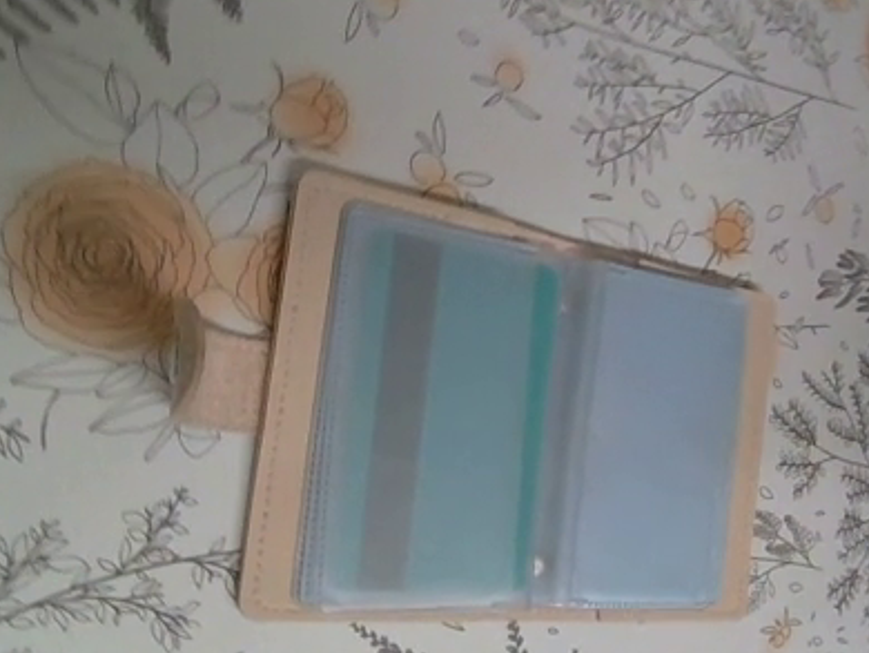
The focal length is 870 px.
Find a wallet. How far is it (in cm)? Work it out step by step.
Pixel: (515, 415)
Opposite edges: (490, 616), (537, 231)
Apparent span = √((537 - 490)² + (616 - 231)²) = 388 px
Physical span ≈ 10.4 cm
Depth = focal length × physical span / apparent span = 870 × 10.4 / 388 = 23.3 cm
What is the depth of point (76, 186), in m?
0.178
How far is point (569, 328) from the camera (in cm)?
23.6
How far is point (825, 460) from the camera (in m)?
0.306
